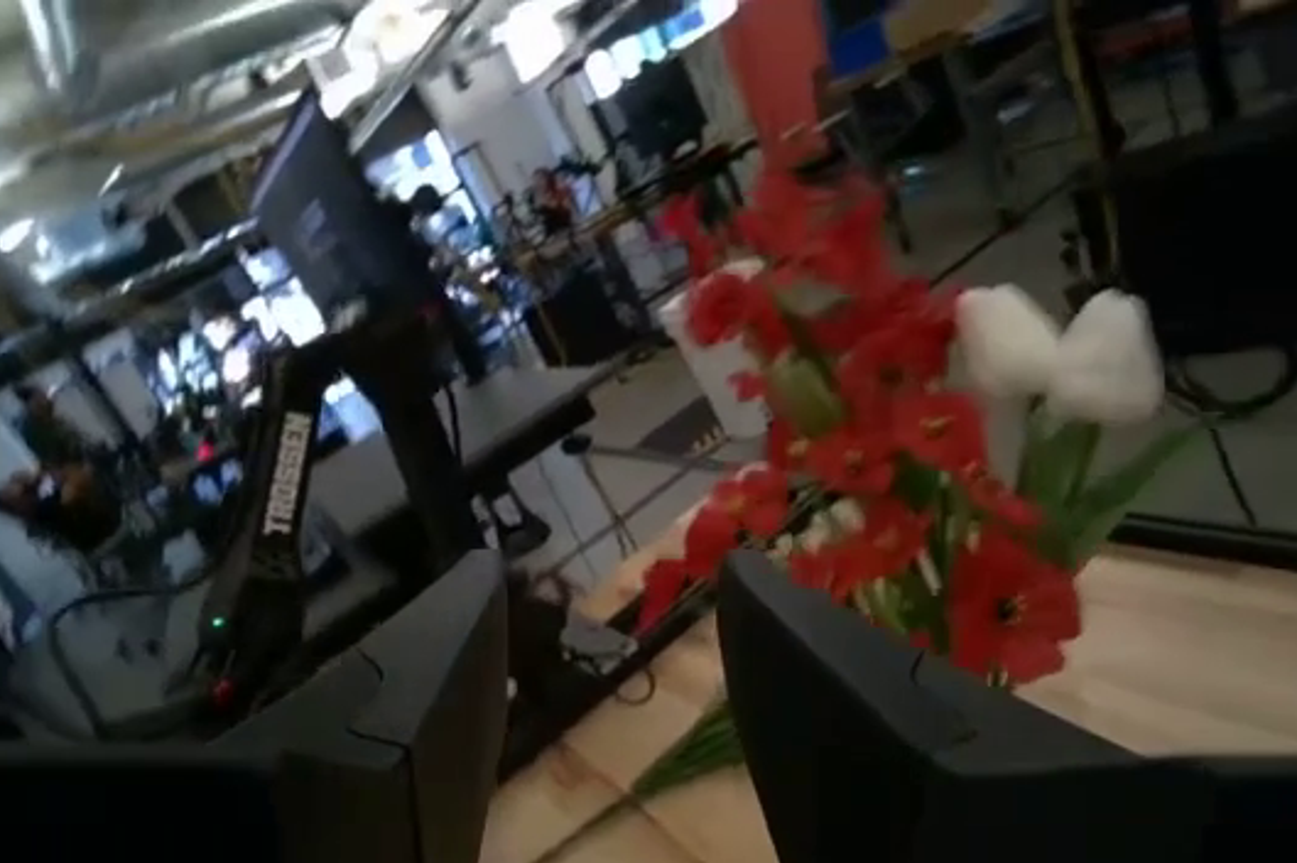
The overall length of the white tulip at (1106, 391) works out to 44 millimeters.
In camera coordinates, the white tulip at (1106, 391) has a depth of 262 millimeters.
